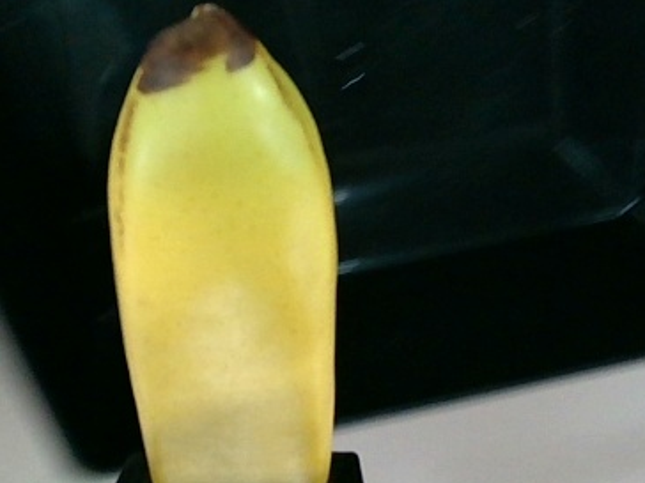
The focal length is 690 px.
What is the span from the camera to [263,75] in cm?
10.8

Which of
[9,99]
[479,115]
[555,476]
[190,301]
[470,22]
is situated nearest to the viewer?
[190,301]

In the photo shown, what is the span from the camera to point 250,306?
0.402ft

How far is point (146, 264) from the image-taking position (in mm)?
118

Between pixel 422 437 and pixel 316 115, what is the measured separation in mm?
253

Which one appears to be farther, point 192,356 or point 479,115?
point 479,115

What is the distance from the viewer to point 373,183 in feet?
1.154

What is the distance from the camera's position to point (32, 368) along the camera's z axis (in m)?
0.262

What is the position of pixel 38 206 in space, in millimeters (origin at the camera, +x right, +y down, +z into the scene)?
(-126, -16, 298)

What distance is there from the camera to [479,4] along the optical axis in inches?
12.25

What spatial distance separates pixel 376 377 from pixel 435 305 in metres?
0.055

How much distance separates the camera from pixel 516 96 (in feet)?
1.115

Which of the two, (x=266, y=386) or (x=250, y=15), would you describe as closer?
(x=266, y=386)

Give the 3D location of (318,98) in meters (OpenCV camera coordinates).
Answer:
(-0.002, -0.067, 0.321)

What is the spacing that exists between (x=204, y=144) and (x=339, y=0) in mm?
212

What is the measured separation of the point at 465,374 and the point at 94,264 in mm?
191

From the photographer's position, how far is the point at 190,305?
0.399ft

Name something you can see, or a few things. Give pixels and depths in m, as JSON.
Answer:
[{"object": "banana", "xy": [225, 314], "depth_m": 0.123}, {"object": "box", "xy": [512, 66], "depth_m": 0.331}]
